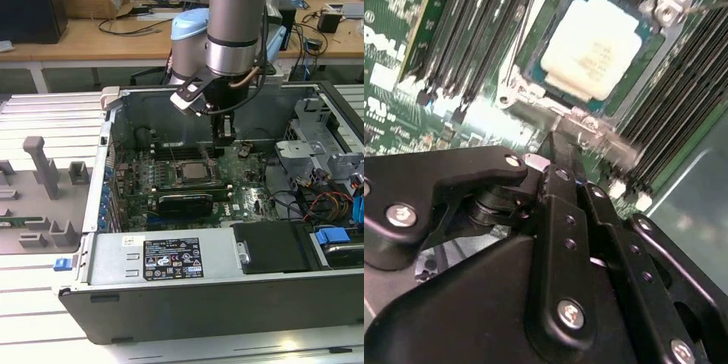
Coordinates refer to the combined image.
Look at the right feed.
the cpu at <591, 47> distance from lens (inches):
6.8
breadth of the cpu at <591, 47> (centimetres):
4.4
